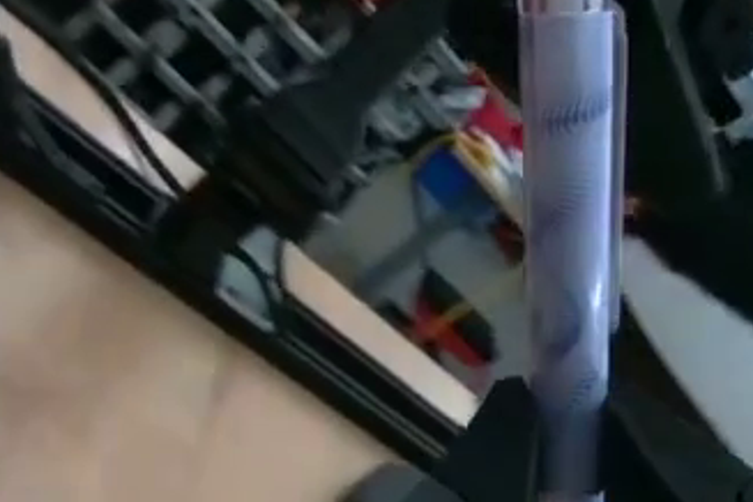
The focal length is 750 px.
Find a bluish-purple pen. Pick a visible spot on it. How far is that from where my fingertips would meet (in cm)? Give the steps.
Where the fingertips would meet: at (561, 410), depth ~ 10.9 cm
Bluish-purple pen: at (569, 139), depth ~ 8.9 cm
Forward = object depth - fingertip depth = 8.9 - 10.9 = -2.0 cm
Right of the fingertips ~ -0.1 cm
Down from the fingertips ~ -3.6 cm
Straight-line distance = sqrt(forward**2 + right**2 + down**2) = sqrt((-2.0)**2 + (-0.1)**2 + (-3.6)**2) = 4.1 cm
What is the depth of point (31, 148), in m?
0.456
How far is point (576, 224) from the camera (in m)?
0.091
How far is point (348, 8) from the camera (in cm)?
199.1
